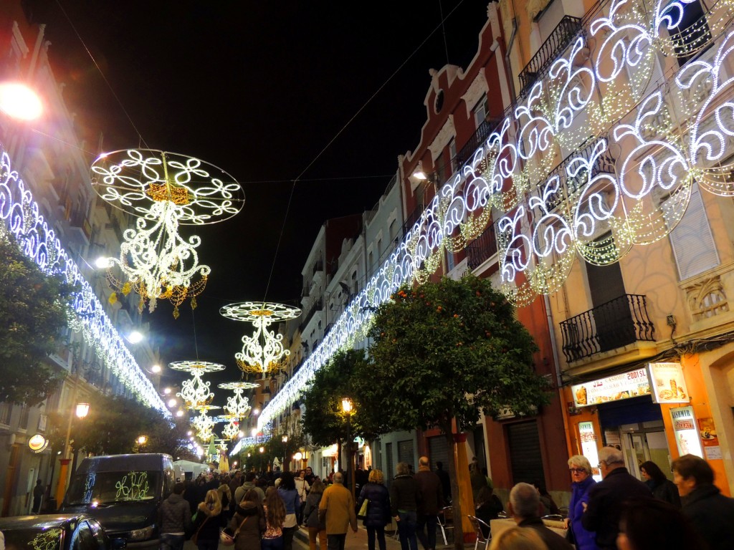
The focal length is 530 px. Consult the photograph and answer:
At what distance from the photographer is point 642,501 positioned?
2.29 meters

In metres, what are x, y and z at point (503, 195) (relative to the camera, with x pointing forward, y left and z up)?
(14.21, -3.67, 2.15)

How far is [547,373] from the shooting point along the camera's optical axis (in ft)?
46.7

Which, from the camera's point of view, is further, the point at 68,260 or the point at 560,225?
the point at 68,260

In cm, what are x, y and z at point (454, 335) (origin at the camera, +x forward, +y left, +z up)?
(1210, -201, -139)

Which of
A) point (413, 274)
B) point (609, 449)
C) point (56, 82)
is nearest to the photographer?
point (609, 449)

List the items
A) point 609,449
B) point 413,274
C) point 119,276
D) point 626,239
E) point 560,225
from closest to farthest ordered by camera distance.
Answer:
1. point 609,449
2. point 626,239
3. point 560,225
4. point 413,274
5. point 119,276

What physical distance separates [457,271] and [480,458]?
6804 millimetres

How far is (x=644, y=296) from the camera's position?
37.2 ft

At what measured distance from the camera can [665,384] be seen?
33.0 feet

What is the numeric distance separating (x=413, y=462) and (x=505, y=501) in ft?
28.0

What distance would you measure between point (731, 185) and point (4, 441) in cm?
2554

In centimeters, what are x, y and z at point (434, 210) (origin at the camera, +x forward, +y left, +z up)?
(1639, -210, 201)

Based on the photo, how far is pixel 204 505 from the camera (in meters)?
9.41

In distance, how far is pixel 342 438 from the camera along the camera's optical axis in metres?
22.5

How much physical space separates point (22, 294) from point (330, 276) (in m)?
33.1

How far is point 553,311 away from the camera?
14.6m

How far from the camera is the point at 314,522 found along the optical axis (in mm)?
10664

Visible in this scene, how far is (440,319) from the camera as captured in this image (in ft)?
41.1

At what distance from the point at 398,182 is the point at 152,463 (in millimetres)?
18419

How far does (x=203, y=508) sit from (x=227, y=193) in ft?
28.6

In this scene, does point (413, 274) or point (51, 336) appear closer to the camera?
point (51, 336)

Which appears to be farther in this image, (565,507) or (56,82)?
(56,82)
